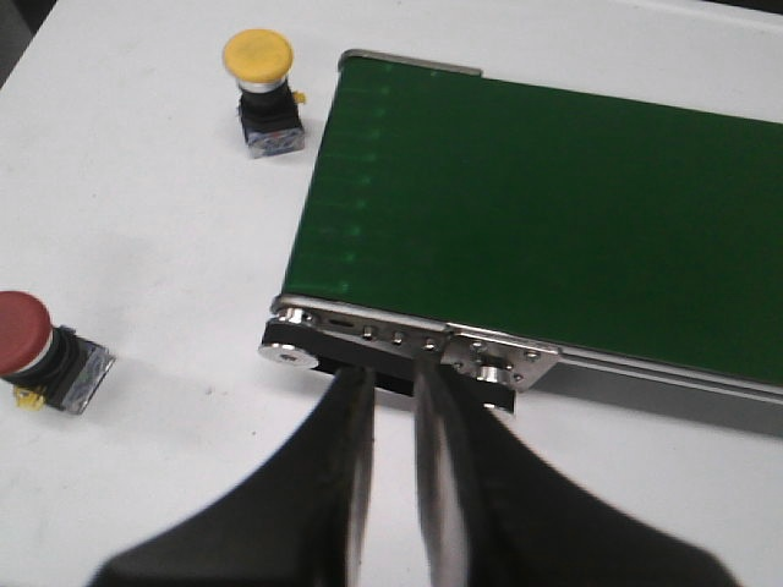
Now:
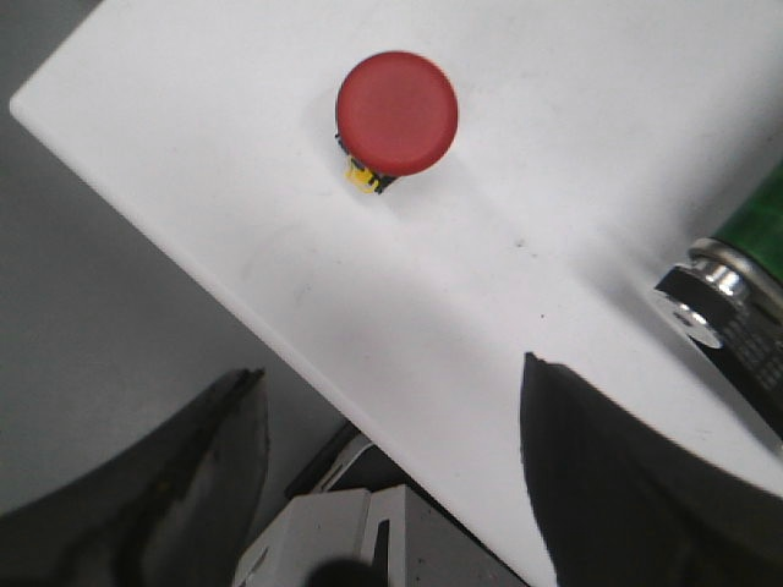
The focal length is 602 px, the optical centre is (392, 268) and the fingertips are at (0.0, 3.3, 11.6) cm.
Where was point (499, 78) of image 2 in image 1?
[139, 294]
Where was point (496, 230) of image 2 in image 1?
[185, 392]
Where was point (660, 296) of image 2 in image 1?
[263, 349]
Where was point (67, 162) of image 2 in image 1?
out of view
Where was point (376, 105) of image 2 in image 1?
out of view
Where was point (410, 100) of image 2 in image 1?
[8, 318]
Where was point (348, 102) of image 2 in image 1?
out of view
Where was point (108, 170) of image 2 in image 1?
out of view
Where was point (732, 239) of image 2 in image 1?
[288, 289]
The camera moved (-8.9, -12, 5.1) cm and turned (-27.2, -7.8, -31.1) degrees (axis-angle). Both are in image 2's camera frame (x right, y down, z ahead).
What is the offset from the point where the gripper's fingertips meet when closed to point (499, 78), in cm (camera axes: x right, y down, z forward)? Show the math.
Match in image 1: (139, 294)
Lens distortion: small
Without the rotation = (139, 294) rotated by (27.2, 7.8, 31.1) degrees = (305, -123)
Disparity in y = -123 - 78 = -201 px
Pixels from centre = -123 - 268 = -391 px
Depth = (focal length * move down - pixels from centre * move ahead) / disparity = (602 * (-12) - (-391) * 5.1) / (-201) = (-7224 - (-1994.1)) / (-201) = -5229.9 / (-201) = 26.0 cm
Right of the camera = (x - centre x) * depth / focal length = (499 - 392) * 26.0 / 602 = 4.6 cm
Down from the camera = (y - centre y) * depth / focal length = (78 - 268) * 26.0 / 602 = -8.2 cm
From the fingertips = (right, down, depth) - fingertips = (4.6, -8.2, 26.0) - (0.0, 3.3, 11.6) = (4.6, -11.5, 14.4) cm
Would closing now pinch that exact spot? no
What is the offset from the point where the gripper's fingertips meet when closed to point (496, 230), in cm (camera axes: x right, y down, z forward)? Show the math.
Match in image 1: (185, 392)
Lens distortion: small
Without the rotation = (185, 392) rotated by (27.2, 7.8, 31.1) degrees = (306, 8)
Disparity in y = 8 - 230 = -222 px
Pixels from centre = 8 - 268 = -260 px
Depth = (focal length * move down - pixels from centre * move ahead) / disparity = (602 * (-12) - (-260) * 5.1) / (-222) = (-7224 - (-1326)) / (-222) = -5898 / (-222) = 26.6 cm
Right of the camera = (x - centre x) * depth / focal length = (496 - 392) * 26.6 / 602 = 4.6 cm
Down from the camera = (y - centre y) * depth / focal length = (230 - 268) * 26.6 / 602 = -1.7 cm
From the fingertips = (right, down, depth) - fingertips = (4.6, -1.7, 26.6) - (0.0, 3.3, 11.6) = (4.6, -5.0, 15.0) cm
Would closing now pinch that exact spot? no
